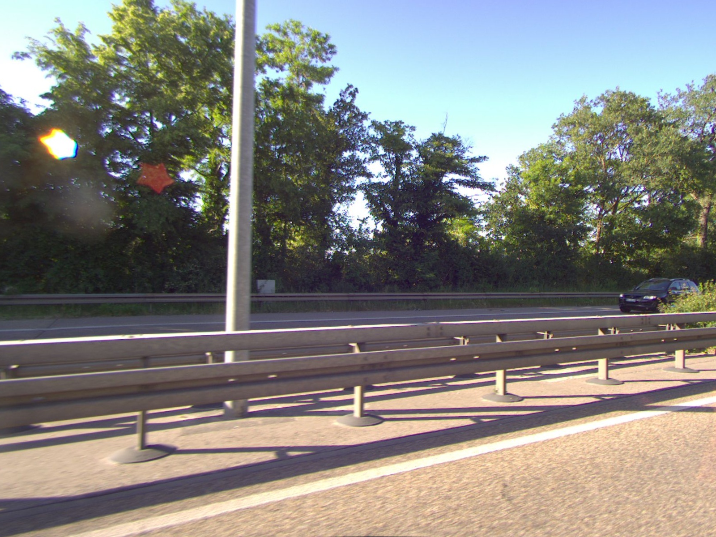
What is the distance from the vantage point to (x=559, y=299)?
24948 millimetres

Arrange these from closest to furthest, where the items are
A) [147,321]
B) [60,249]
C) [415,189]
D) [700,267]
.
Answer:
1. [147,321]
2. [60,249]
3. [415,189]
4. [700,267]

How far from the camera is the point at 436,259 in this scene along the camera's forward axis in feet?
84.8

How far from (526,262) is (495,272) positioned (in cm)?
265

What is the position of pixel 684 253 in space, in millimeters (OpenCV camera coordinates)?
(28241, -1230, 36829)

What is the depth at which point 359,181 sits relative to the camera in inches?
1066

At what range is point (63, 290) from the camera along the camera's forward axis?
57.4 ft

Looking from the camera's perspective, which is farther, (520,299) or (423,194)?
(423,194)

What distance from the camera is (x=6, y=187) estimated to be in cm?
1606

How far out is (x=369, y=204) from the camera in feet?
87.0

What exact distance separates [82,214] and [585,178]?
32.2 m

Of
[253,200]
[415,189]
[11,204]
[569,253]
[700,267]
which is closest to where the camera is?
[11,204]

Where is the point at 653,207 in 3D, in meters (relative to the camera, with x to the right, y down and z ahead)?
(20.84, -4.15, 30.15)

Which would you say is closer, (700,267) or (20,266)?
(20,266)

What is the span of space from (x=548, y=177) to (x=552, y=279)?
22.0 ft

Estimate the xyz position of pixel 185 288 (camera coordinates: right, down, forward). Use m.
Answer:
(-7.40, 0.83, 19.38)

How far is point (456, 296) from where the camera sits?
2192cm

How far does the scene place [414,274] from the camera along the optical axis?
2517 cm

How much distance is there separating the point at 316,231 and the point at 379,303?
634 cm

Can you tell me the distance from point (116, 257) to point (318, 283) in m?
8.78

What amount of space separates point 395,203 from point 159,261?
13.0m

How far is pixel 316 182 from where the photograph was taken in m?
22.5

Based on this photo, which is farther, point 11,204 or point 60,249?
point 60,249
